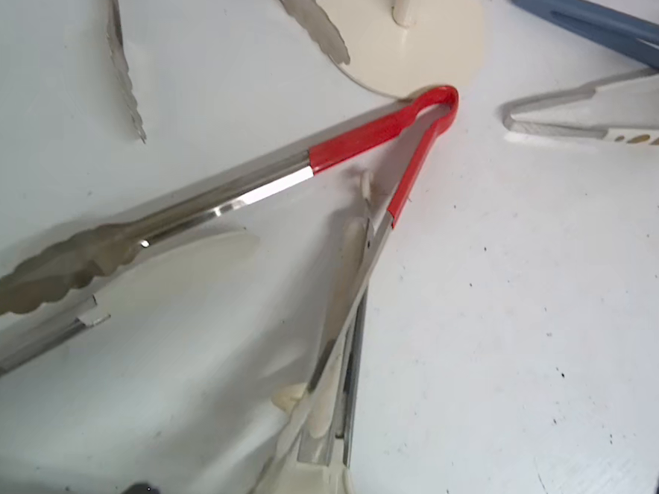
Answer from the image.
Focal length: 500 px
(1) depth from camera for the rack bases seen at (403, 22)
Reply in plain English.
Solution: About 14.9 in.
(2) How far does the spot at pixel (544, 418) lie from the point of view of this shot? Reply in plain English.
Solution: About 12.2 in.
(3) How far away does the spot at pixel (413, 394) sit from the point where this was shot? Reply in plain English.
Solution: 12.2 in from the camera.
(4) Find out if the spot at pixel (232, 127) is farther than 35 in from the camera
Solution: nope
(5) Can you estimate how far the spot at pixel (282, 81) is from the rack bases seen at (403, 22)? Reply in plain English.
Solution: Roughly 4.1 in.
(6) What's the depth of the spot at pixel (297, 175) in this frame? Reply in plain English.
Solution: I'd estimate 13.7 in.
